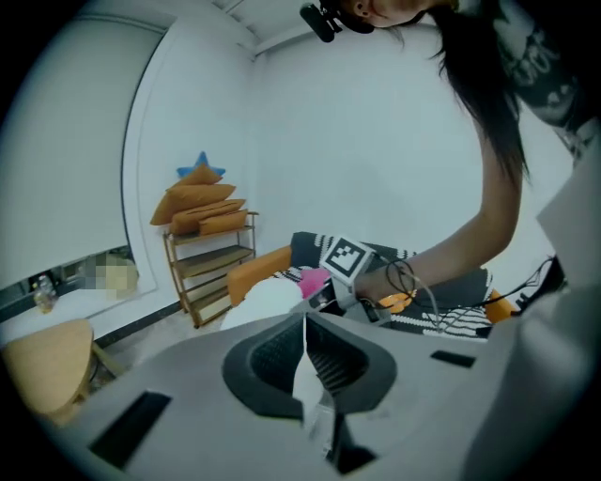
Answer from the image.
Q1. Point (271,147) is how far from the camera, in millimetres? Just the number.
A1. 1135

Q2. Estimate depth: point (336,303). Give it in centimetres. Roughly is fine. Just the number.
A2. 23

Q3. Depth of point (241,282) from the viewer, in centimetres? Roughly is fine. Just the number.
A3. 71

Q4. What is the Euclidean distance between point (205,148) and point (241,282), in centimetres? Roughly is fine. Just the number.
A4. 109

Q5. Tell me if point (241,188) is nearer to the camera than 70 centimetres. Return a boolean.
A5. False

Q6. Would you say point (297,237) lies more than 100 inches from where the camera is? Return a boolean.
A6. False

